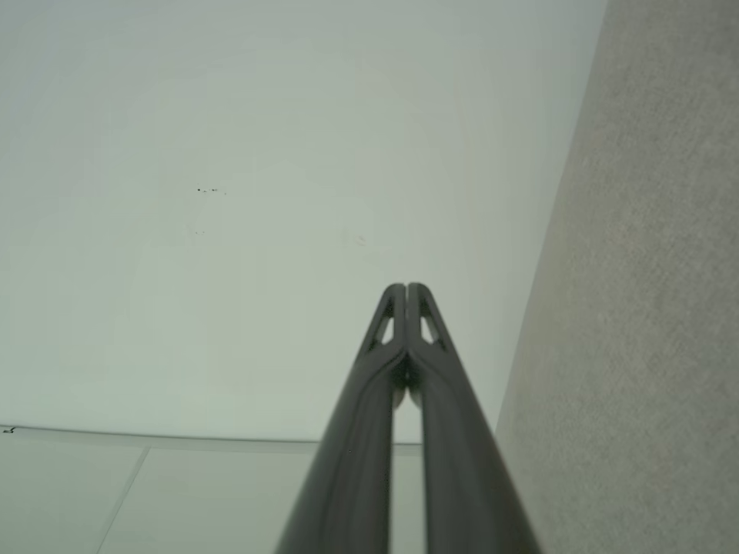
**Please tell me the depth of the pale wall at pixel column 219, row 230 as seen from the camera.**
Maybe 69.0 centimeters.

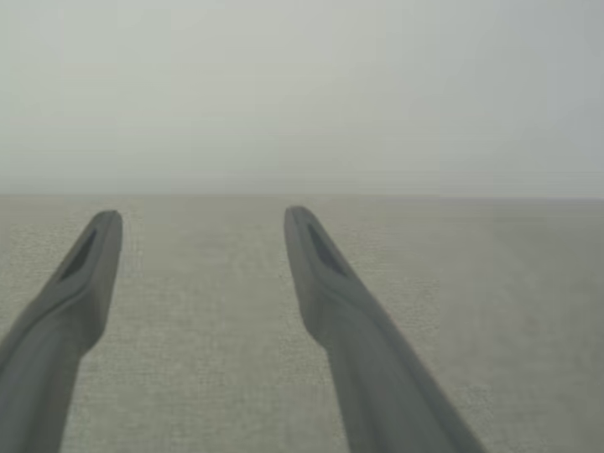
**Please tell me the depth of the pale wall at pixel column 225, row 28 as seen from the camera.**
Maybe 48.2 centimeters.

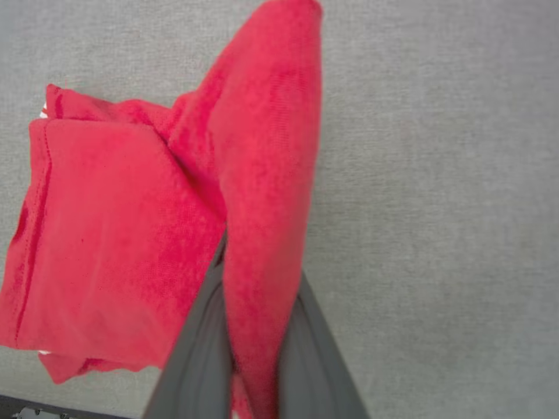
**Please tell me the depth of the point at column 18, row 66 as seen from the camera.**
Maybe 20.2 centimeters.

